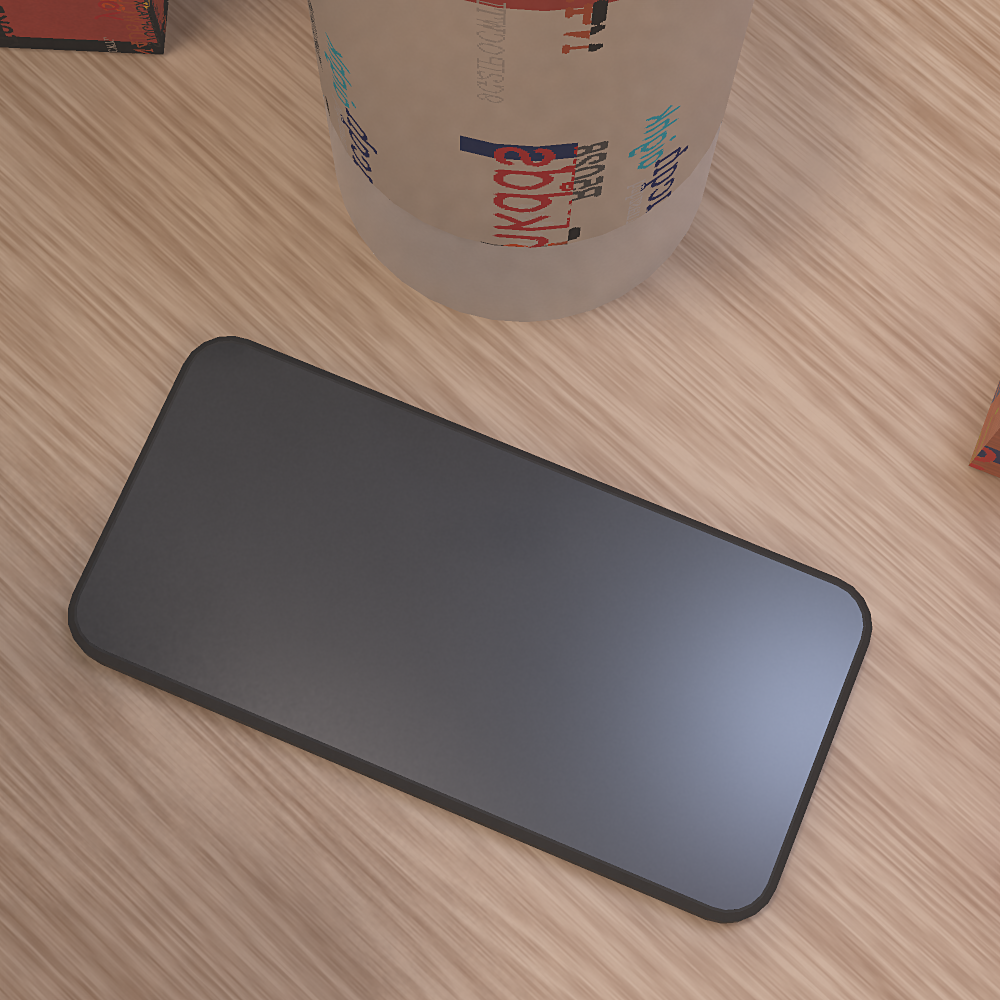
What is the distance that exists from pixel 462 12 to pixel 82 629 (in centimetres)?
15.1

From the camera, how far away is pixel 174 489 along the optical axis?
399mm

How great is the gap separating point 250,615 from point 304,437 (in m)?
0.036

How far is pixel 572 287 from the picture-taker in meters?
0.402

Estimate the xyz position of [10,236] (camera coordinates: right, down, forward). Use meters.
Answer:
(-0.097, -0.052, 0.420)

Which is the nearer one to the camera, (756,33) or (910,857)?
(910,857)

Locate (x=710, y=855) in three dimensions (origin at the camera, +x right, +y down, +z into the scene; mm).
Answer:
(38, 64, 383)

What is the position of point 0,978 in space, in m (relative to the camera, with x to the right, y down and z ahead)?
(-0.091, 0.087, 0.384)

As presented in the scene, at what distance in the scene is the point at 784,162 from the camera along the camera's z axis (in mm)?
426

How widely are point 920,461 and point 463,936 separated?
0.127m

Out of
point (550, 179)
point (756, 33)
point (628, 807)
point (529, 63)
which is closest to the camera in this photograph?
point (529, 63)

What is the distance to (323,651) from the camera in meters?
0.391

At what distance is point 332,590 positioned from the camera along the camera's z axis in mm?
394

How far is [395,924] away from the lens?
0.387 meters

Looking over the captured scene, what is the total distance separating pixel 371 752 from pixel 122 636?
0.051 meters

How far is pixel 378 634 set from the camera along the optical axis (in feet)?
1.287

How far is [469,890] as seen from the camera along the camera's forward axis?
0.389 meters

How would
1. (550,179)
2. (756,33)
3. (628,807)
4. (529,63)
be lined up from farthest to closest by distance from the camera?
(756,33), (628,807), (550,179), (529,63)

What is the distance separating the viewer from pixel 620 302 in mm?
418

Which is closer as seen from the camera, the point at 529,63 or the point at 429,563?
the point at 529,63

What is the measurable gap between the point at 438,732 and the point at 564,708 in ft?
0.077

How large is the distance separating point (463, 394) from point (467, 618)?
4.7 cm
